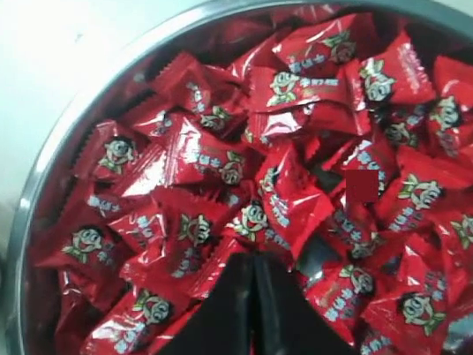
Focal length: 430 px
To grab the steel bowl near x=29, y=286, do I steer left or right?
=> left
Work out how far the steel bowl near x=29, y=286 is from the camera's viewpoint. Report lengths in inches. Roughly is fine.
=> 7
